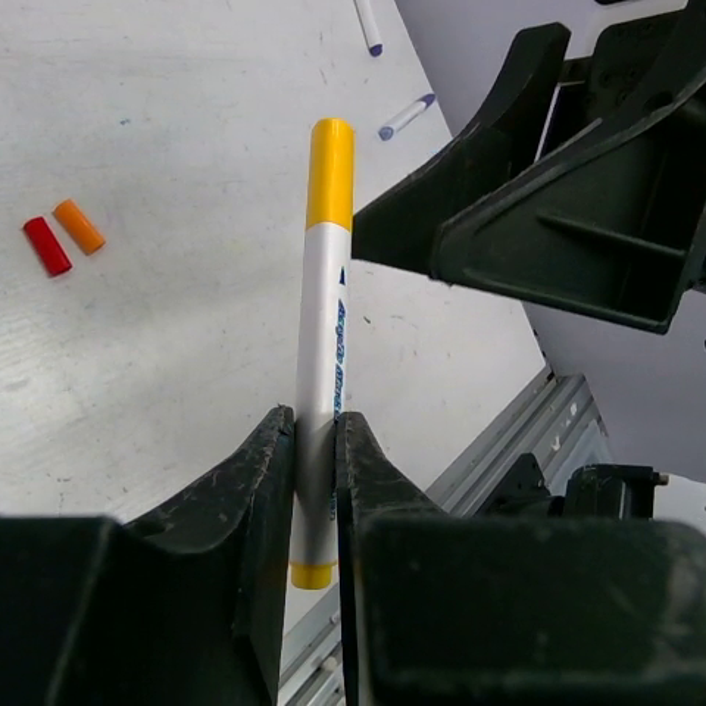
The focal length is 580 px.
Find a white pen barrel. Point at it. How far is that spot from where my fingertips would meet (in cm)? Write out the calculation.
Where the fingertips would meet: pixel (318, 423), depth ≈ 14.9 cm
White pen barrel: pixel (319, 340), depth ≈ 14.5 cm
Forward = object depth - fingertip depth = 14.5 - 14.9 = -0.4 cm
Right of the fingertips ≈ 0.1 cm
Down from the fingertips ≈ -2.1 cm
Straight-line distance = √(forward² + right² + down²) = √((-0.4)² + 0.1² + (-2.1)²) = 2.1 cm
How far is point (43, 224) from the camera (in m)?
0.310
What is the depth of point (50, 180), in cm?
32.7
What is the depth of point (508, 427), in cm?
61.2
